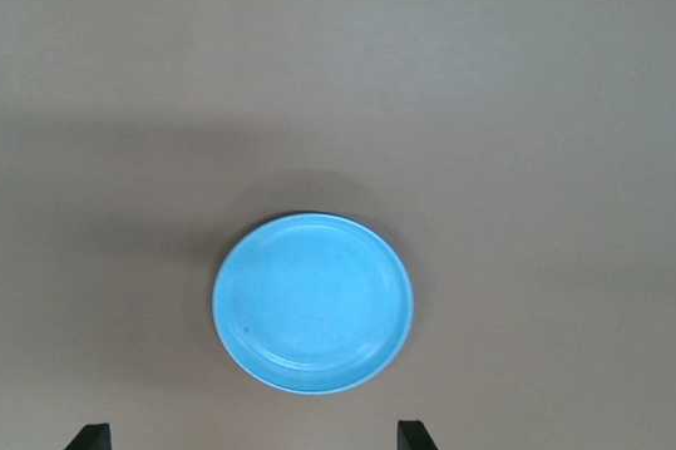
Give me the width of the blue plate seen at x=315, y=305, please. [inches] Roughly is fine.
8 inches.

Tell me how far into the scene the blue plate seen at x=315, y=305 sits, measured from the camera. [inches] Roughly is fine.
20 inches.

